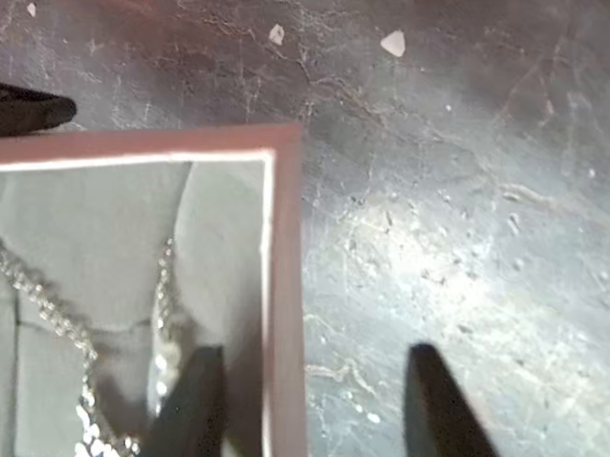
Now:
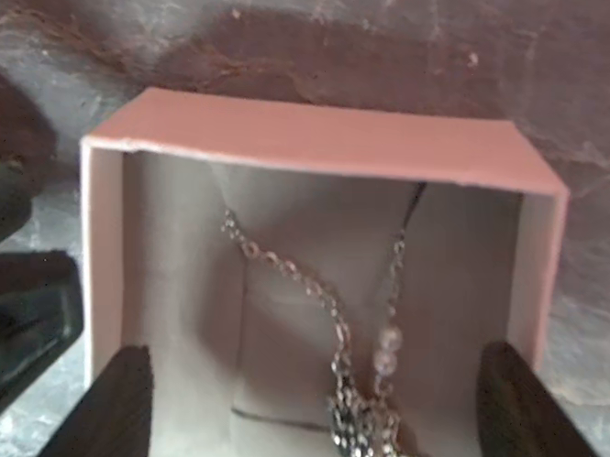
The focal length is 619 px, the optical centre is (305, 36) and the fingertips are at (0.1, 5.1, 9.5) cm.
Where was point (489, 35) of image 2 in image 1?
[604, 160]
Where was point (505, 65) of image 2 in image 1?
out of view
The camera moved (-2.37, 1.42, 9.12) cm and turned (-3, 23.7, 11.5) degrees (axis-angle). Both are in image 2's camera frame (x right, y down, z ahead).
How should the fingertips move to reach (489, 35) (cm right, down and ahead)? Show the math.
Match in image 1: (604, 160)
Lens distortion: small
With the camera's turn undone = (604, 160) rotated by (3, -23.7, -11.5) degrees = (341, 84)
Shift in x = 341 - 489 = -148 px
Pixels from centre = 341 - 305 = 36 px
Depth = (focal length × move right - pixels from centre × move ahead) / shift = (619 × (-2.37) - 36 × 9.12) / (-148) = (-1467.03 - 328.32) / (-148) = -1795.35 / (-148) = 12.1 cm
Right of the camera = (x - centre x) × depth / focal length = (489 - 305) × 12.1 / 619 = 3.6 cm
Down from the camera = (y - centre y) × depth / focal length = (35 - 36) × 12.1 / 619 = 0.0 cm
From the fingertips = (right, down, depth) - fingertips = (3.6, 0.0, 12.1) - (0.1, 5.1, 9.5) = (3.5, -5.1, 2.6) cm
Between the fingers? no
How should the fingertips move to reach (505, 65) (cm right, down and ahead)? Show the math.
Match in image 1: out of view, so can't triangulate
Depth by eye ≈ 12.0 cm
Right of the camera = (x - centre x) × depth / focal length = (505 - 305) × 12.0 / 619 = 3.9 cm
Down from the camera = (y - centre y) × depth / focal length = (65 - 36) × 12.0 / 619 = 0.6 cm
From the fingertips = (right, down, depth) - fingertips = (3.9, 0.6, 12.0) - (0.1, 5.1, 9.5) = (3.8, -4.5, 2.5) cm
Between the fingers? no
